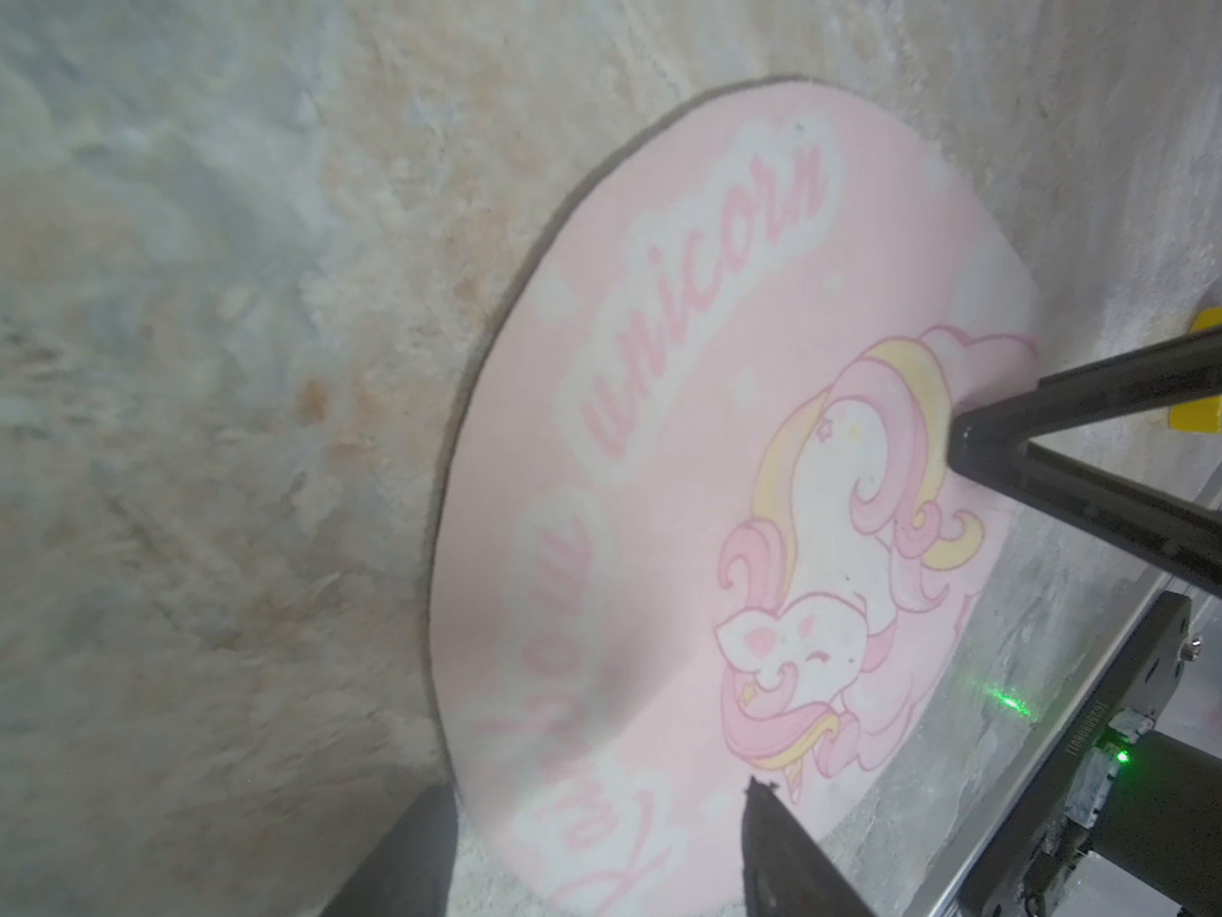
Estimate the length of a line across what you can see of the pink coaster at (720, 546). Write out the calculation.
True size ≈ 16.5 cm
Edges: (539, 894), (899, 123)
Size in the image = √((899 − 539)² + (894 − 123)²) = 851 px
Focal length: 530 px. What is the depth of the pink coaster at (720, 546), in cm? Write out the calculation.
Distance = focal length × true size / size in the image = 530 × 16.5 / 851 = 10.3 cm
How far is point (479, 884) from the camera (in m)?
0.100
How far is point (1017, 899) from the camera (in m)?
0.250
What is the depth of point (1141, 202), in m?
0.172
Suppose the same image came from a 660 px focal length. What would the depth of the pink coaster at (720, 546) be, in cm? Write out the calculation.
Distance = focal length × true size / size in the image = 660 × 16.5 / 851 = 12.8 cm
